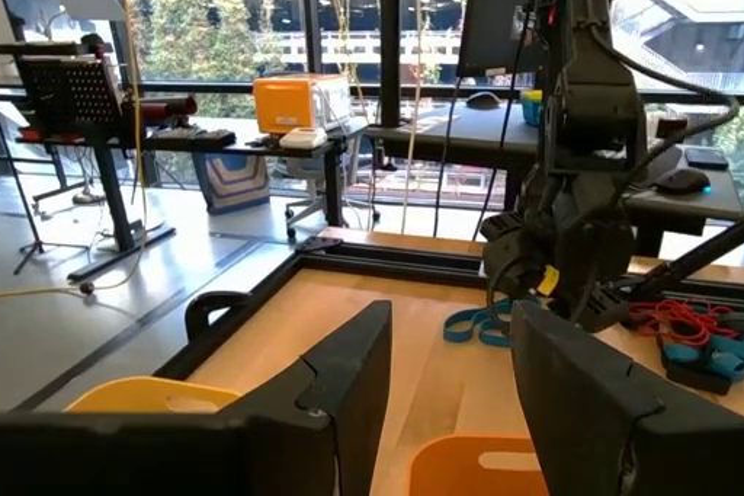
left or right from the fingertips to the orange basket at <464, 466>: Right
wrist image vertical delta from the gripper's centerline to the orange basket at <464, 466>: 21 cm down
fingertip plane to the orange basket at <464, 466>: 16 cm
